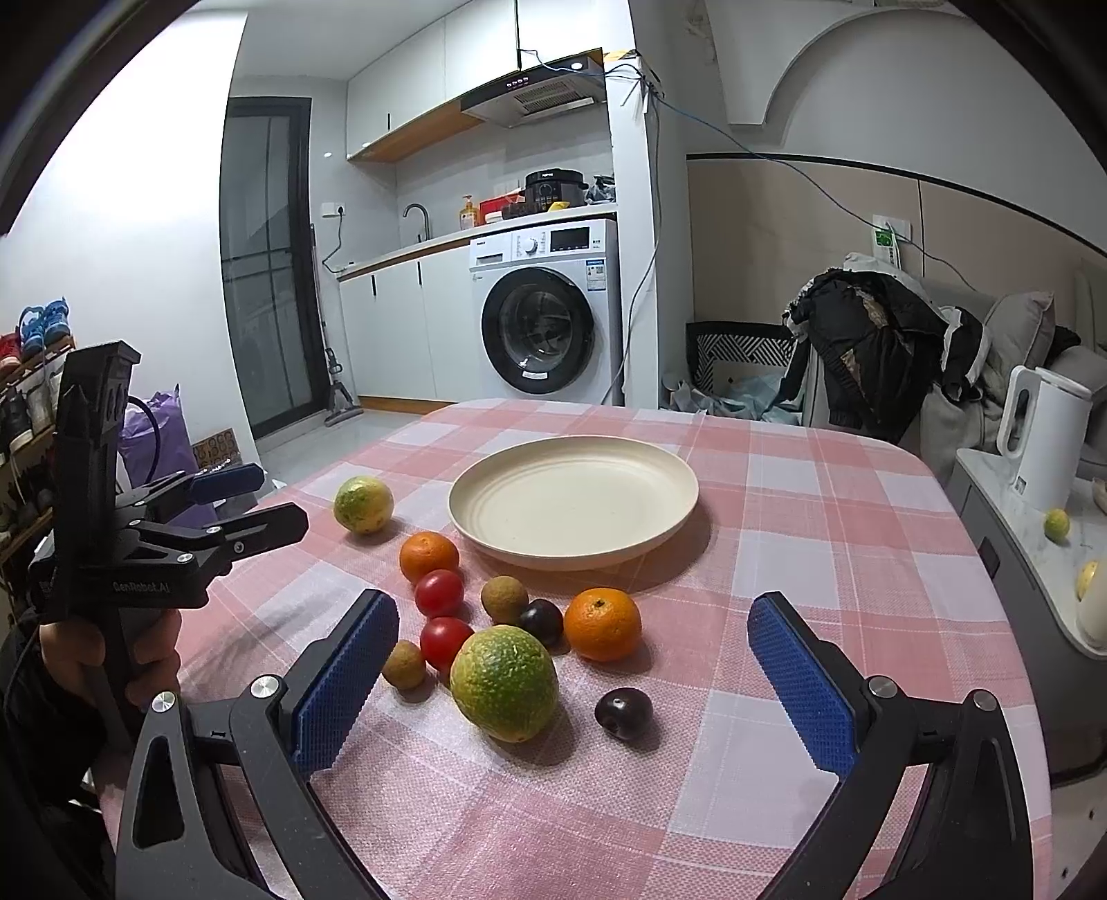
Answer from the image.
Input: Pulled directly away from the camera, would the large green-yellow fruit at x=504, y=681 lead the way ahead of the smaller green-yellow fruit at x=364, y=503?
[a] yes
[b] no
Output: b
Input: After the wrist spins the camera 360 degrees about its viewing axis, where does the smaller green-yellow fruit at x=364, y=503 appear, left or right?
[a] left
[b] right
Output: a
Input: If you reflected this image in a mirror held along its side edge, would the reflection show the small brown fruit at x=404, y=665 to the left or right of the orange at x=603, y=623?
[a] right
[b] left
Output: a
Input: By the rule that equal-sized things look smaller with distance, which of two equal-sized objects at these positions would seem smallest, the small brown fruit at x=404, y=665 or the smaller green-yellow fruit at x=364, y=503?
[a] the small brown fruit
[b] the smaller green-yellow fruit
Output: b
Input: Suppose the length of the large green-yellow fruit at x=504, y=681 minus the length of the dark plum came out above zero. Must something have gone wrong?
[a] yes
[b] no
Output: b
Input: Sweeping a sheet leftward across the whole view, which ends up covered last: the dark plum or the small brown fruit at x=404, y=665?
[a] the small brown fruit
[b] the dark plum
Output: a
